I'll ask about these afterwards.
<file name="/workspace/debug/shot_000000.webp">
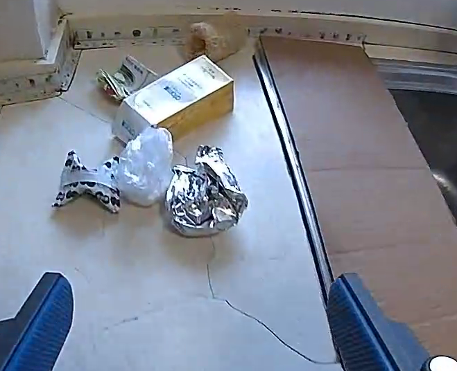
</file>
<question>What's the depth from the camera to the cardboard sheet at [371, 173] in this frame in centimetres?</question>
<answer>roughly 43.5 cm</answer>
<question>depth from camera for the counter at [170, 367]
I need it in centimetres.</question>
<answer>roughly 30.1 cm</answer>
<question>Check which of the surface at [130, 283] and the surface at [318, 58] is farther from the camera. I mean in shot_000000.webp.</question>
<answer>the surface at [318, 58]</answer>
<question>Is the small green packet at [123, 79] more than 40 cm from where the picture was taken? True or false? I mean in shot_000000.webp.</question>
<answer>true</answer>
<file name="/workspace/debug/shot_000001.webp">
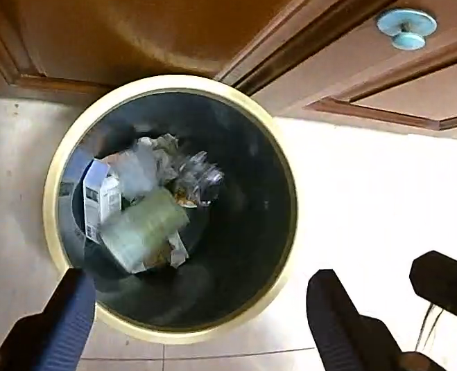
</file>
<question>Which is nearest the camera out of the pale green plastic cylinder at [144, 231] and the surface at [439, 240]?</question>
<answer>the pale green plastic cylinder at [144, 231]</answer>
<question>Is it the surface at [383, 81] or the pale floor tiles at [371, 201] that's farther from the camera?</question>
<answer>the pale floor tiles at [371, 201]</answer>
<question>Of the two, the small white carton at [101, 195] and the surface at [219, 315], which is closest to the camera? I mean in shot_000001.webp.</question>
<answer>the surface at [219, 315]</answer>
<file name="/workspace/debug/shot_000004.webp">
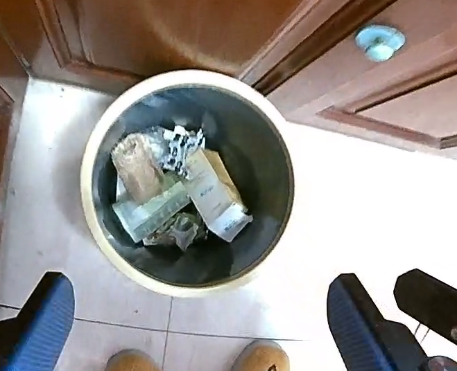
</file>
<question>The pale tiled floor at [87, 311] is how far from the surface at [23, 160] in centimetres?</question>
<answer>roughly 25.5 cm</answer>
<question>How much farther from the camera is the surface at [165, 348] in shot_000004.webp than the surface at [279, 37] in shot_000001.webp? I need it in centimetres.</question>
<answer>36.6 cm</answer>
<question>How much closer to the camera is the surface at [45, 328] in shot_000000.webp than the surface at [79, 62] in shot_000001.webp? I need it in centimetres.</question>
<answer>26.6 cm</answer>
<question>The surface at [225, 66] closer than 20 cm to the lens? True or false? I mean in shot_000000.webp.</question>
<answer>false</answer>
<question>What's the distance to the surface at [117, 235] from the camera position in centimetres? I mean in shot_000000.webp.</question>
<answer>roughly 36.5 cm</answer>
